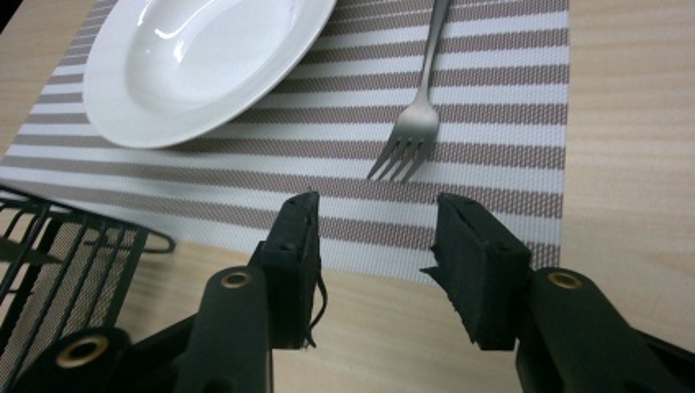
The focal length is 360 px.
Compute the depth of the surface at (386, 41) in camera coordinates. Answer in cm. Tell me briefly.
The depth of the surface at (386, 41) is 21.8 centimeters.
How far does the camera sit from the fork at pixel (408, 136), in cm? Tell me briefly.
The depth of the fork at pixel (408, 136) is 18.4 centimeters.
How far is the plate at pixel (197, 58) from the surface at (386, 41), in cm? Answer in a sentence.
The direct distance between the plate at pixel (197, 58) and the surface at (386, 41) works out to 14.7 centimeters.
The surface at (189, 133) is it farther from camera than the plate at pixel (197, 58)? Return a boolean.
false
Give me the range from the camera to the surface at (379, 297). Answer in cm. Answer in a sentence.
The estimated depth of the surface at (379, 297) from the camera is 16.3 centimeters.
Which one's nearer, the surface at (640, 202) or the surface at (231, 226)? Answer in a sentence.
Of the surface at (640, 202) and the surface at (231, 226), the lower depth value goes to the surface at (640, 202).
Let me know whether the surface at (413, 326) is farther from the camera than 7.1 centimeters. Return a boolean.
true
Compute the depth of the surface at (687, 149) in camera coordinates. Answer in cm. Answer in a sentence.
Relative to the camera, the surface at (687, 149) sits at a depth of 14.2 centimeters.
